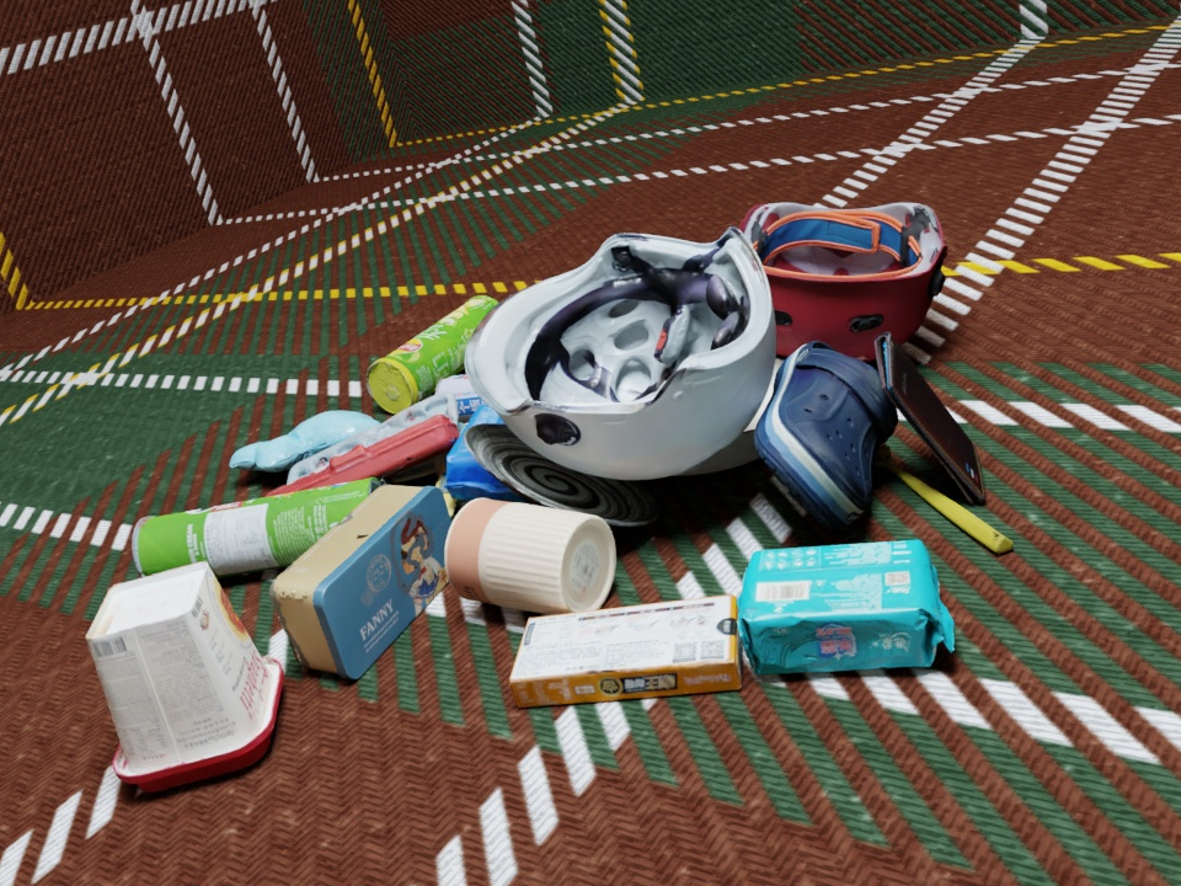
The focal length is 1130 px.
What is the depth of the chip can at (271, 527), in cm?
104.1
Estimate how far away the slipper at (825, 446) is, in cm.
89.3
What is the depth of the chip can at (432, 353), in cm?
139.8
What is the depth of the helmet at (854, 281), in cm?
111.5
